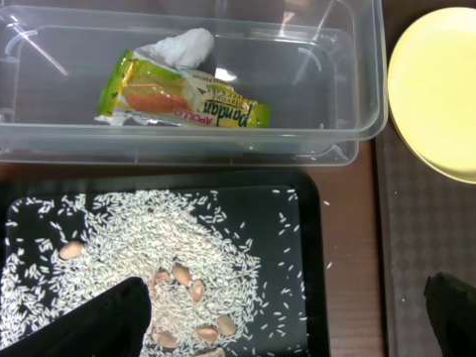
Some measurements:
Q1. How far must I translate sideways so my jaws align with the yellow plate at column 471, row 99? [m] Format: JSON Use signs: + is right.
A1. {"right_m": 0.200}

Q2. What's the forward offset of the yellow plate from the fingertips along the tool axis? [m] Format: JSON
A2. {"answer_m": 0.276}

